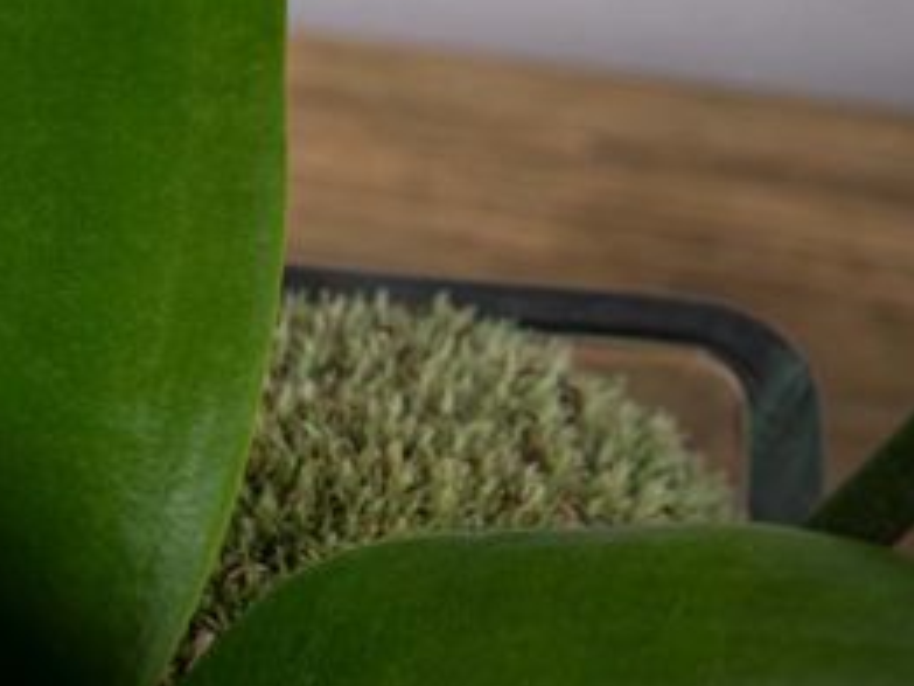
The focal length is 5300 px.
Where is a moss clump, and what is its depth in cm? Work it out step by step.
Location: (435, 446)
Edges: (246, 467), (674, 425)
Size in the image = √((674 - 246)² + (467 - 425)²) = 430 px
True size ≈ 5.7 cm
Depth = focal length · true size / size in the image = 5300 · 5.7 / 430 = 70.3 cm
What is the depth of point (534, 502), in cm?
69.8
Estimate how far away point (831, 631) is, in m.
0.52
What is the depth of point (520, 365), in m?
0.72
